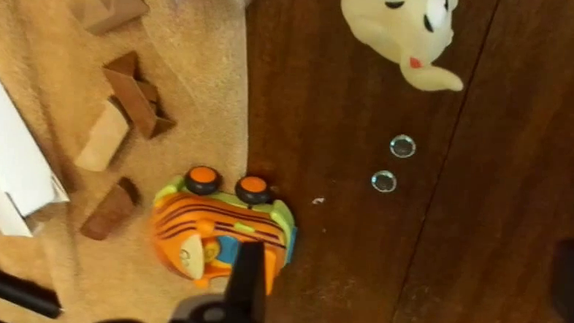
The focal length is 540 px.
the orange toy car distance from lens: 0.42 metres.
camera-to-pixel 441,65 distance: 0.36 metres.
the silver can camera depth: No silver can in view.
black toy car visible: False.
